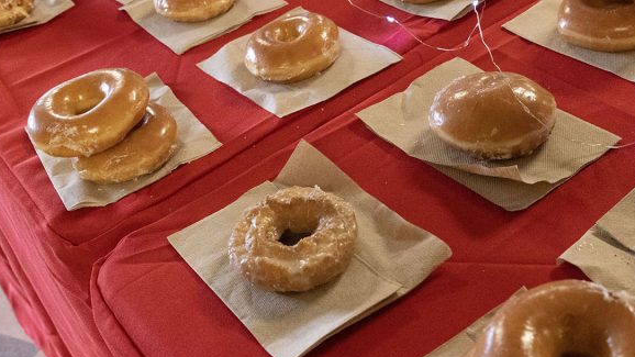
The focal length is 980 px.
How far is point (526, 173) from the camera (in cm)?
67.4
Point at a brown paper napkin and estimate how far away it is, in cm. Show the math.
Position in the image: (326, 303)
Edges: (199, 274), (450, 249)
Apparent size = sqrt((450 - 199)**2 + (274 - 249)**2) = 252 px
Actual size ~ 16.1 cm
Distance = focal length * actual size / apparent size = 980 * 16.1 / 252 = 62.6 cm
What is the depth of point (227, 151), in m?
0.75
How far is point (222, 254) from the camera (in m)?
0.66
